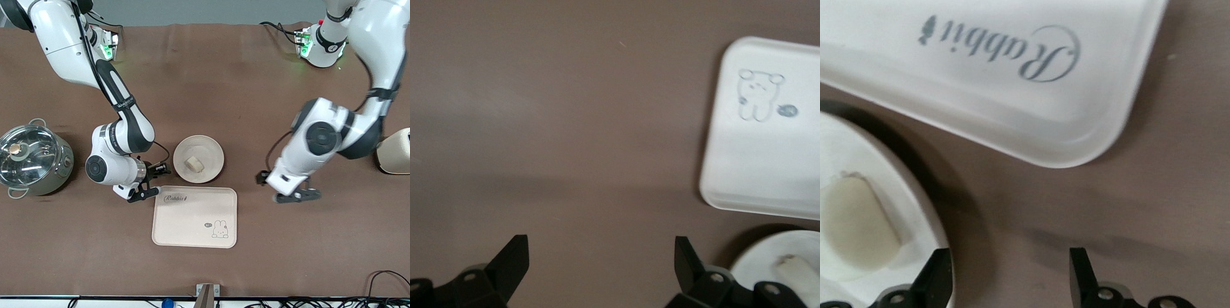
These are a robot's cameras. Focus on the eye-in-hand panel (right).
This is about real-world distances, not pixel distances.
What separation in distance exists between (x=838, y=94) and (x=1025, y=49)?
0.457 ft

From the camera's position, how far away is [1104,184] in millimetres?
165

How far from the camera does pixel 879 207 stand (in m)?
0.221

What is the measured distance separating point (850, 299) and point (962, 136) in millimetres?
180

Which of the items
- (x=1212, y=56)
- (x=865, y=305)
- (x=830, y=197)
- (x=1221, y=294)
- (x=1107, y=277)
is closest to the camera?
(x=1212, y=56)

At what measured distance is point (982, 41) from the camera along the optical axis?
0.166 m

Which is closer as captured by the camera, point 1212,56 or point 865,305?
point 1212,56

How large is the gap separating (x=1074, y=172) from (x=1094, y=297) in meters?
0.069

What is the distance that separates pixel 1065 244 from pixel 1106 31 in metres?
0.112

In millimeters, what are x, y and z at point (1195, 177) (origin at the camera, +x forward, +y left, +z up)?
(147, -76, -10)

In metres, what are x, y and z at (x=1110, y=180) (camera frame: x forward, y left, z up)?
(0.163, -0.042, -0.013)

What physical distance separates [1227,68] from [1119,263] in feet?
0.349

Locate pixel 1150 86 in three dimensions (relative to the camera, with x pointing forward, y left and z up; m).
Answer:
(0.143, -0.055, 0.029)

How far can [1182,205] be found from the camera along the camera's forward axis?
0.152 metres

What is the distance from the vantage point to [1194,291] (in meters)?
0.162

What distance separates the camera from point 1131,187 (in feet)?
0.524

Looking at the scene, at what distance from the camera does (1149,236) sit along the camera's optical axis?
0.163 meters

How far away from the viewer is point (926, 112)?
0.184 meters

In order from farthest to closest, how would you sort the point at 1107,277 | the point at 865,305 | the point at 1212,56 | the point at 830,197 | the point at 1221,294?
1. the point at 865,305
2. the point at 830,197
3. the point at 1107,277
4. the point at 1221,294
5. the point at 1212,56

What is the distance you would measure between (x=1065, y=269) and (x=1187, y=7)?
5.66 inches

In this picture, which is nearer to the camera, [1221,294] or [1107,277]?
[1221,294]

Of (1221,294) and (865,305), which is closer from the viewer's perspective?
(1221,294)

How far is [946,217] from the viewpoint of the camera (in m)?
0.214
